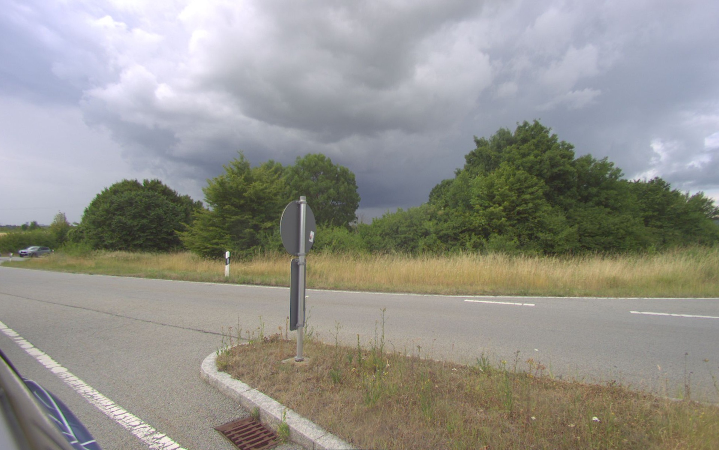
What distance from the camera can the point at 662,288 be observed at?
11.3m

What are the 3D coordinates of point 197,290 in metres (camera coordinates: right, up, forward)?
(-4.53, -1.89, 10.82)

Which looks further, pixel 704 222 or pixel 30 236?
pixel 30 236

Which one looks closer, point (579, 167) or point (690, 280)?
point (690, 280)

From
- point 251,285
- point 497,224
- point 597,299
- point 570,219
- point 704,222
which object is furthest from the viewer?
point 704,222

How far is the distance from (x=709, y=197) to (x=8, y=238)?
90683 mm

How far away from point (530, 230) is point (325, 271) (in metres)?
14.5

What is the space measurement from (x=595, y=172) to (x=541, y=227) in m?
7.09

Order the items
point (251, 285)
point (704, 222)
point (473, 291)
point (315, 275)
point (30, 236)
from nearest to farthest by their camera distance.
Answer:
point (473, 291), point (251, 285), point (315, 275), point (704, 222), point (30, 236)

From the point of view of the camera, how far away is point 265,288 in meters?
11.6

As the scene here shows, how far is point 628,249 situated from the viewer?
75.9ft

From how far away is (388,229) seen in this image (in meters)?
23.5

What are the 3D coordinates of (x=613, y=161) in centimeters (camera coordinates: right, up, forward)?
(1876, 439, 2699)

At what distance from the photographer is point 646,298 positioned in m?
9.38

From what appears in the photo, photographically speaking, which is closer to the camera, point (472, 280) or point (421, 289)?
point (421, 289)

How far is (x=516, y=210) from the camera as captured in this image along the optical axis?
23445 millimetres

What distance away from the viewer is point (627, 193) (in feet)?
84.4

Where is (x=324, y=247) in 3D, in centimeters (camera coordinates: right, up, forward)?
(-179, -139, 2242)

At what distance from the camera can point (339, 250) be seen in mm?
21521

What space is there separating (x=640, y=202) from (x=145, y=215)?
4220 centimetres

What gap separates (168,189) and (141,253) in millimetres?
13327

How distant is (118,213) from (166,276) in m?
23.9

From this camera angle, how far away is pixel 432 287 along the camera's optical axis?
1224 cm
